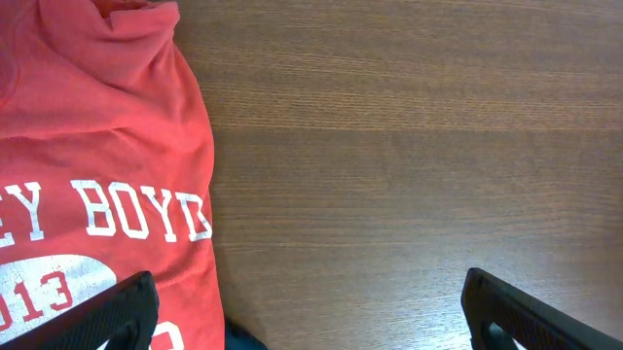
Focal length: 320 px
[INFO] nearest to cam (point (x=145, y=30)|point (x=290, y=264)): Point (x=145, y=30).
[INFO] nearest to cam (point (x=472, y=132)|point (x=103, y=18)): Point (x=103, y=18).
[INFO] nearest to cam (point (x=573, y=307)|point (x=224, y=286)): Point (x=224, y=286).
[INFO] point (x=468, y=203) depth from viewpoint: 301 mm.
[INFO] distance between point (x=290, y=264) and point (x=573, y=307): 295 mm.
